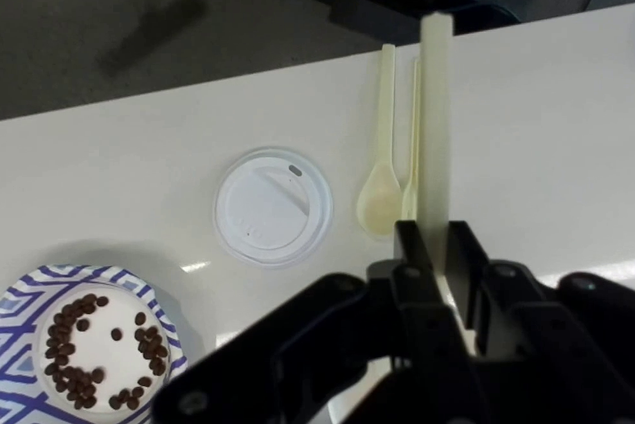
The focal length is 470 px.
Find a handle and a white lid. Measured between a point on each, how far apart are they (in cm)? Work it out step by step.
Handle: pixel (387, 53), depth: about 36.1 cm
White lid: pixel (272, 202), depth: about 34.8 cm
Gap in the image plane: about 14.3 cm
Depth gap = 36.1 - 34.8 = 1.3 cm
Total distance = sqrt(gap in the image plane^2 + depth gap^2) = sqrt(14.3^2 + 1.3^2) = 14.4 cm
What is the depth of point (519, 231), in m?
0.362
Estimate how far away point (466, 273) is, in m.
0.141
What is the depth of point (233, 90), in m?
0.363
